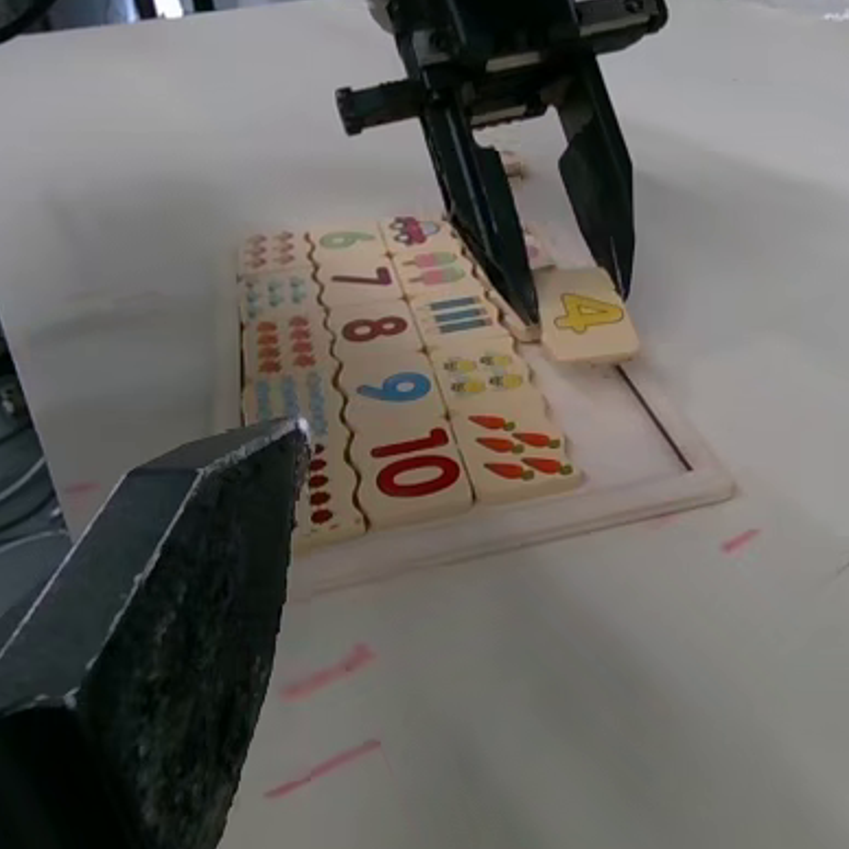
The tile at pixel <587, 329> width in cm? Number only.
2.7

How far is the rectangular light-wood puzzle board from where the picture was taken in cm? Number only.
24.6

